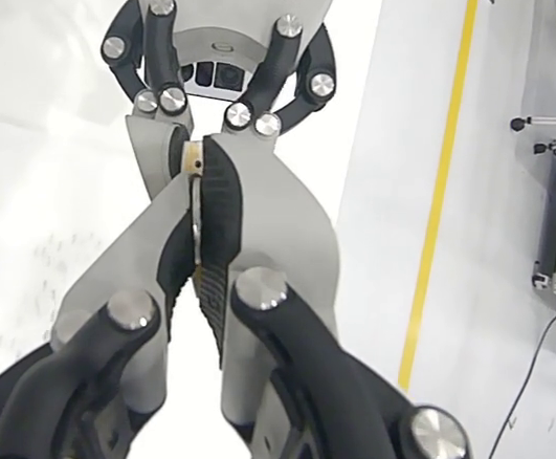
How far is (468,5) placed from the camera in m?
2.39

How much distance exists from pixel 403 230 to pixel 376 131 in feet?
1.38

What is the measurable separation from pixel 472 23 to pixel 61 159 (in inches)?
98.19

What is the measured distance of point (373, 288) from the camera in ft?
6.50

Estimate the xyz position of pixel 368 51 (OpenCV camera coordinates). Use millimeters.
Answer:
(109, -210, 598)

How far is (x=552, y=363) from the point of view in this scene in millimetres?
3469

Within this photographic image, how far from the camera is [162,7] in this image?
0.18m

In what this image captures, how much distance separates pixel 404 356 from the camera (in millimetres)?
2182

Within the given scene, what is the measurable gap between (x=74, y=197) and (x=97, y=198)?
20mm

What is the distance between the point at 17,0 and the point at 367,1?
416mm

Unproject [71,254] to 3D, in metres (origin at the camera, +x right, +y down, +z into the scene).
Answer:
(-0.153, 0.020, 0.364)

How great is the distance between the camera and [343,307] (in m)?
1.85

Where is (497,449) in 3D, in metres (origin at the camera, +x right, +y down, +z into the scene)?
(1.152, 1.146, 2.985)

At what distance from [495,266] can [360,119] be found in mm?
1303

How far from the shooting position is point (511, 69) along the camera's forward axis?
2733 millimetres

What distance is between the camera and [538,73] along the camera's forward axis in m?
3.00

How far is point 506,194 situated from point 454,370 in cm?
93.0

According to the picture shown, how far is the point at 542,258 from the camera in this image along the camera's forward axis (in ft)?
10.46
